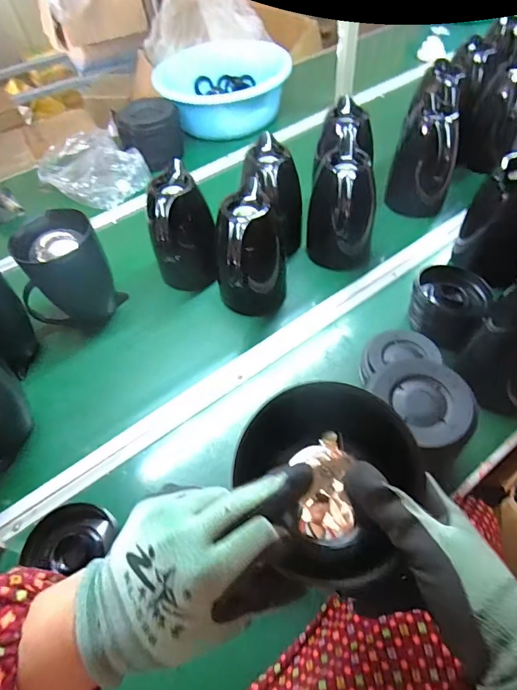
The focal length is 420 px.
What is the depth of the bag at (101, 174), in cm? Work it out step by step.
Endpoints: (55, 146), (139, 193)
True span: about 24.3 cm
Apparent span = sqrt((139 - 55)^2 + (193 - 146)^2) = 96 px
Distance = focal length * true span / apparent span = 420 * 24.3 / 96 = 106.3 cm
